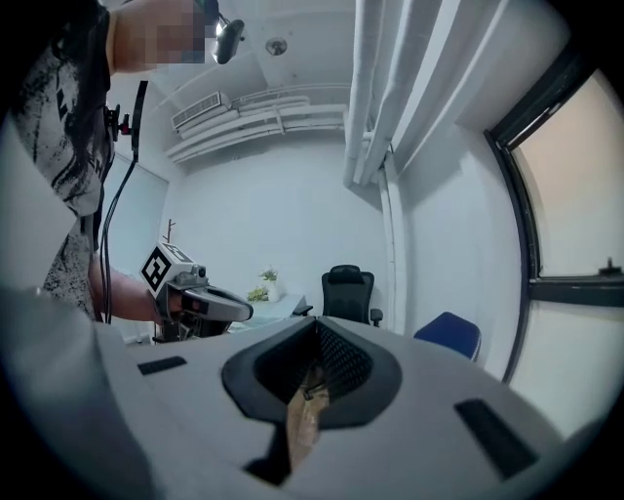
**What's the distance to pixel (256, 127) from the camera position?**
About 1574 millimeters.

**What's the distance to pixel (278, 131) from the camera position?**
About 1619 millimeters.

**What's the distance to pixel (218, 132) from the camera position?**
About 1509 millimeters.

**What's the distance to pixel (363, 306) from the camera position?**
About 1290 millimeters.

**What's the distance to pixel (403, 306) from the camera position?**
About 995 millimeters.

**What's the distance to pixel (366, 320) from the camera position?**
About 1229 millimeters.

